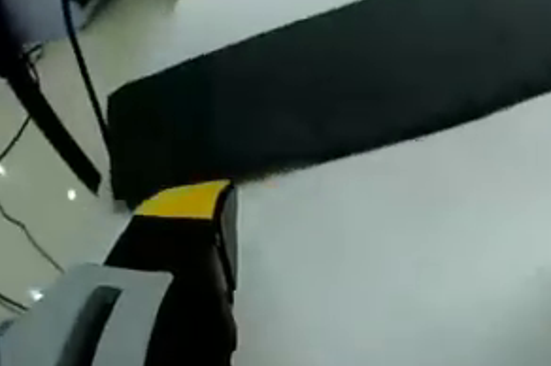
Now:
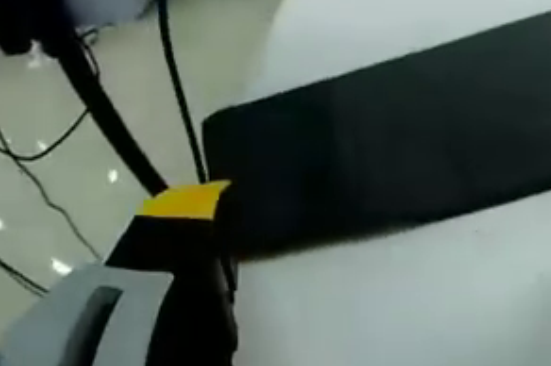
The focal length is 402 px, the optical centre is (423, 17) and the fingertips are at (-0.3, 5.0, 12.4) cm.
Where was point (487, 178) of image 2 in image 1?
[359, 130]
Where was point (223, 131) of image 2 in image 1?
[124, 101]
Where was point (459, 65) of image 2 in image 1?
[342, 28]
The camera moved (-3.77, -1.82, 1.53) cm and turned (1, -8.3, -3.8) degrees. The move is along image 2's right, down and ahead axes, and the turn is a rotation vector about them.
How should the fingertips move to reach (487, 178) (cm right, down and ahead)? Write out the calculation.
Same point in image 1: (359, 130)
Lens distortion: too large to triangulate
Depth ≈ 16.8 cm
Right of the camera ≈ 2.9 cm
Down from the camera ≈ 7.2 cm
From the fingertips = (right, down, depth) - fingertips = (2.9, 7.2, 16.8) - (-0.3, 5.0, 12.4) = (3.2, 2.2, 4.4) cm
Between the fingers? no
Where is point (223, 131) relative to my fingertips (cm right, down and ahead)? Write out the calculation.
Same point in image 1: (124, 101)
Lens distortion: noticeable, but triangulation still works here
Corrected for the turn = (124, 101) rotated by (-1, 8.3, 3.8) degrees = (201, 84)
Parallax in y = 84 - 131 = -47 px
Pixels from centre = 84 - 17 = 67 px
Depth = (focal length * move down - pixels from centre * move ahead) / parallax = (402 * (-1.82) - 67 * 1.53) / (-47) = (-731.64 - 102.51) / (-47) = -834.15 / (-47) = 17.7 cm
Right of the camera ≈ -9.9 cm
Down from the camera ≈ 5.7 cm
From the fingertips = (right, down, depth) - fingertips = (-9.9, 5.7, 17.7) - (-0.3, 5.0, 12.4) = (-9.6, 0.7, 5.3) cm
Between the fingers? no
